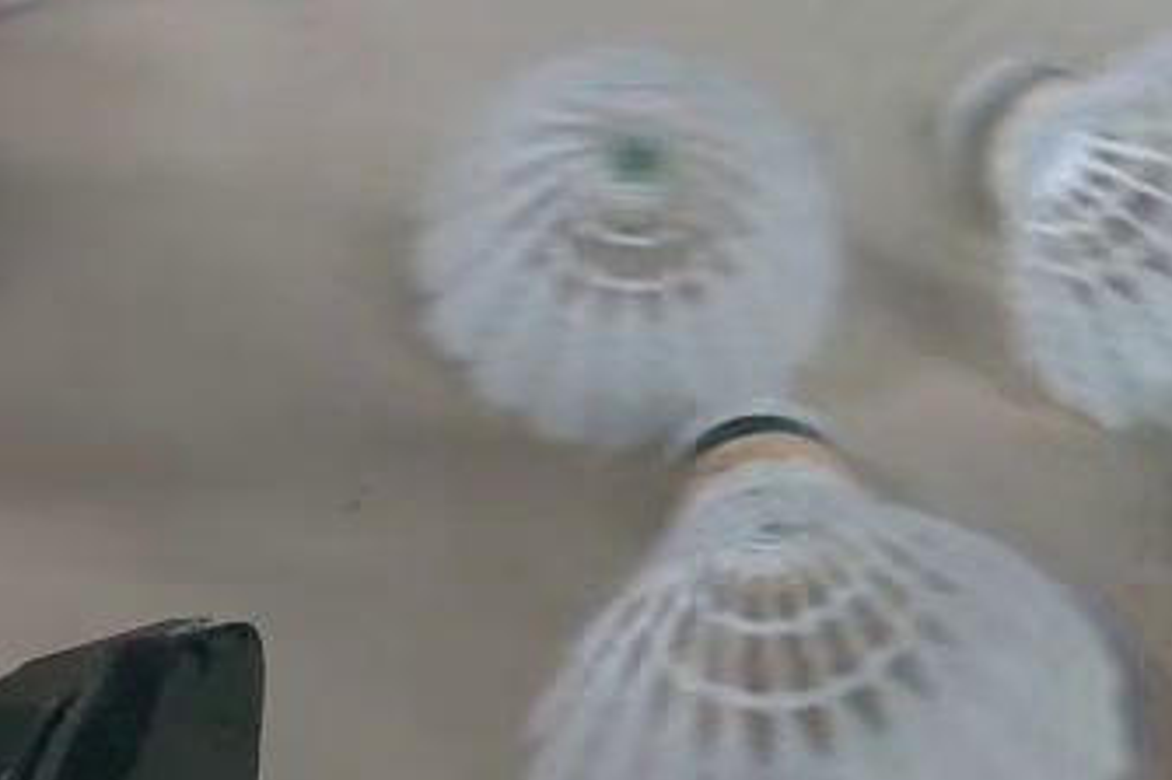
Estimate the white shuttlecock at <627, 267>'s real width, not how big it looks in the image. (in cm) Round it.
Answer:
approx. 7 centimetres
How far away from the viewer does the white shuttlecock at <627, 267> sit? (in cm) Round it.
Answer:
approx. 22 centimetres
